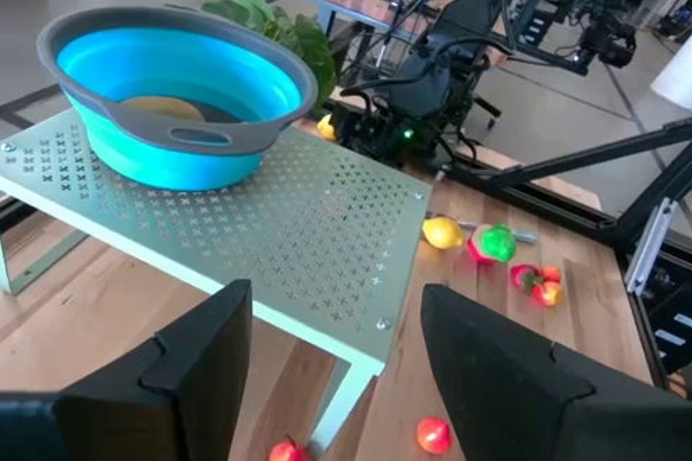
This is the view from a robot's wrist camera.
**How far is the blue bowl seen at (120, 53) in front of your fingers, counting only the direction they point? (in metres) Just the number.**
0.312

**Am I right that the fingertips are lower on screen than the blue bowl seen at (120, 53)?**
yes

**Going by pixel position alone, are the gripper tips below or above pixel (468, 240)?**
below

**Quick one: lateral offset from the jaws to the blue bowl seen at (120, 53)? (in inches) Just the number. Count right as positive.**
-6.3

